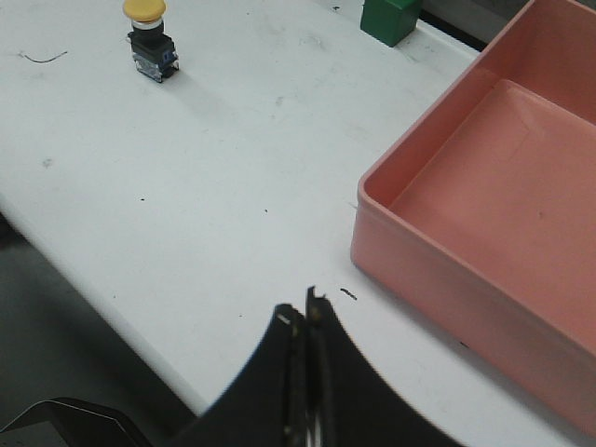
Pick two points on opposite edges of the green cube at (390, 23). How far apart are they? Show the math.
Real size ≈ 6.2 cm
Opposite edges: (360, 23), (415, 23)
Size in the image = 415 - 360 = 55 px
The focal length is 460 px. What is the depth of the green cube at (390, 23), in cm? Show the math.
Distance = focal length × real size / size in the image = 460 × 6.2 / 55 = 51.9 cm
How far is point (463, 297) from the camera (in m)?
0.297
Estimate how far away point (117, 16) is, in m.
0.522
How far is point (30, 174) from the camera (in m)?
0.402
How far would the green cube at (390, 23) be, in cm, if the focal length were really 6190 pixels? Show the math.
Distance = focal length × real size / size in the image = 6190 × 6.2 / 55 = 697.8 cm
